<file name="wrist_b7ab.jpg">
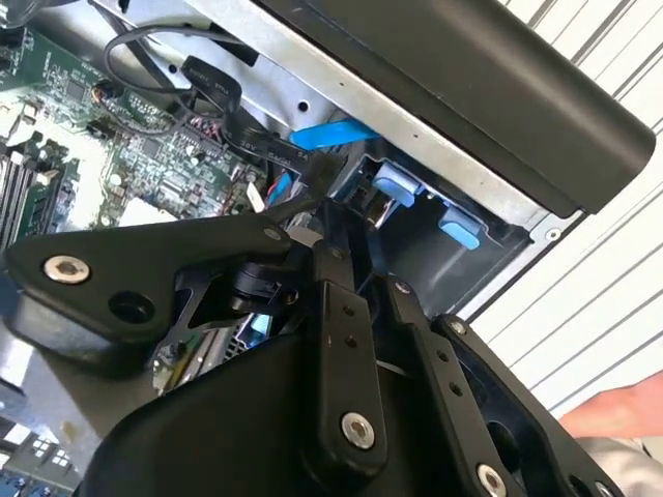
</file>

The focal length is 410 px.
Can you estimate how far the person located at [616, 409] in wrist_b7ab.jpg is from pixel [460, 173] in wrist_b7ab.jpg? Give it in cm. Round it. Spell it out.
fifty-six centimetres
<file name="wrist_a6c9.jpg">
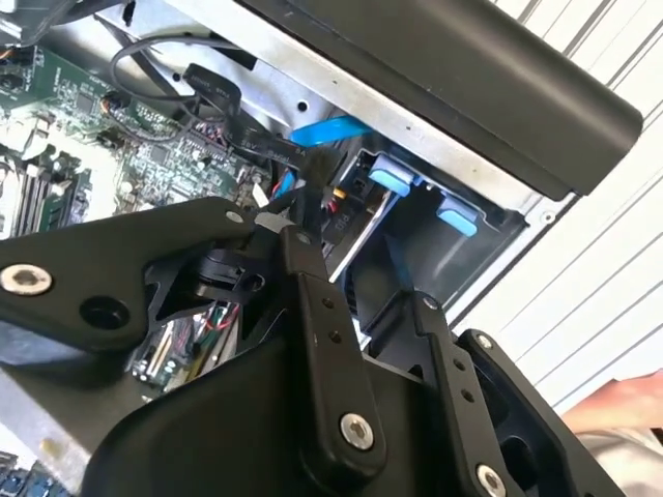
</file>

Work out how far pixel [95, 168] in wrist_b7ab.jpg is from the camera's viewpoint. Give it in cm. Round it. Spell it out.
thirty-one centimetres
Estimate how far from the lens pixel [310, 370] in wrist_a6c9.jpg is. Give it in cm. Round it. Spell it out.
seven centimetres
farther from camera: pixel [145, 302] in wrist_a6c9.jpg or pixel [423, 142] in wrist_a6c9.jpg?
pixel [423, 142] in wrist_a6c9.jpg
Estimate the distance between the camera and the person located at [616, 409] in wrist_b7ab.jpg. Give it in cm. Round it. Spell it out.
fifty-three centimetres
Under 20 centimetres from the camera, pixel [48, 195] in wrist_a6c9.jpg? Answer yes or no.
no
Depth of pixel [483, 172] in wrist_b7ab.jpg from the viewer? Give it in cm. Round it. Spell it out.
fourteen centimetres
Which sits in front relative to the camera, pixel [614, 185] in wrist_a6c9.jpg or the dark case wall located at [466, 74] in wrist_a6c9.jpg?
the dark case wall located at [466, 74] in wrist_a6c9.jpg
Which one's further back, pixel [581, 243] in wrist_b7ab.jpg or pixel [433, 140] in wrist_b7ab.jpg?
pixel [581, 243] in wrist_b7ab.jpg
